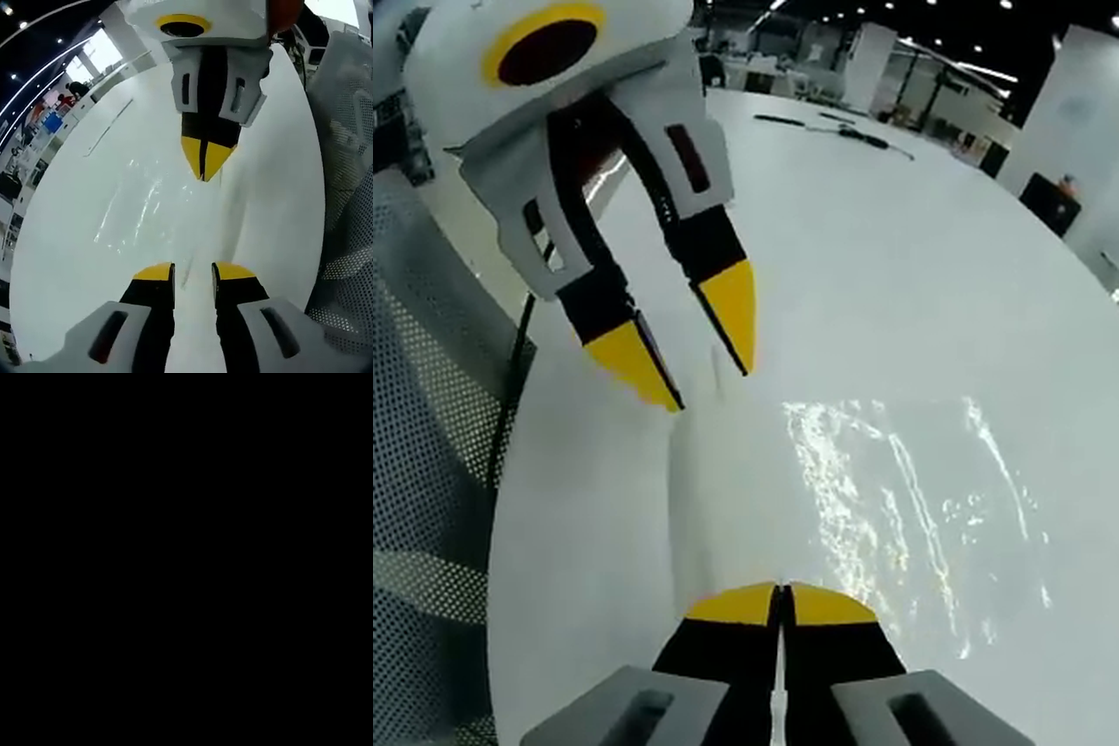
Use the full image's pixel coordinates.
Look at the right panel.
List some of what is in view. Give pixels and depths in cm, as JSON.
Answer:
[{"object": "bag", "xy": [915, 498], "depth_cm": 19.4}, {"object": "table", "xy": [952, 274], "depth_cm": 38.9}]

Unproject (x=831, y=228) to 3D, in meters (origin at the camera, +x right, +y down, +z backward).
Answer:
(0.095, -0.166, -0.390)

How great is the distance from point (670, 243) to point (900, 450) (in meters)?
0.181

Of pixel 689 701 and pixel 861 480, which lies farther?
pixel 861 480

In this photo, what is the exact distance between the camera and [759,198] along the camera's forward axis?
41.2cm

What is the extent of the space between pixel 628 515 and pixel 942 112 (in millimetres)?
5689

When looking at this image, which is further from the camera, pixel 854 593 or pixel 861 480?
pixel 861 480

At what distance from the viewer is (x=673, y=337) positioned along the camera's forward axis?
24.5 cm

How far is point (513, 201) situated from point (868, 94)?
5.447 metres

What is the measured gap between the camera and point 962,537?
0.592 feet

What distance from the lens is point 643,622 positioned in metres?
0.134

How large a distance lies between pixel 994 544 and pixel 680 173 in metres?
0.263

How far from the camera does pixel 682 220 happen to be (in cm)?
12.2

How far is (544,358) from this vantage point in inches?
8.57

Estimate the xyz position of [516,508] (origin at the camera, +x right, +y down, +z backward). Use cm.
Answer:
(-12.2, 6.7, -15.6)

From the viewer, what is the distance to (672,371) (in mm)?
226

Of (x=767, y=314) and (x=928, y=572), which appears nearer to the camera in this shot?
(x=928, y=572)

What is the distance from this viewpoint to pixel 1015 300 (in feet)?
1.305
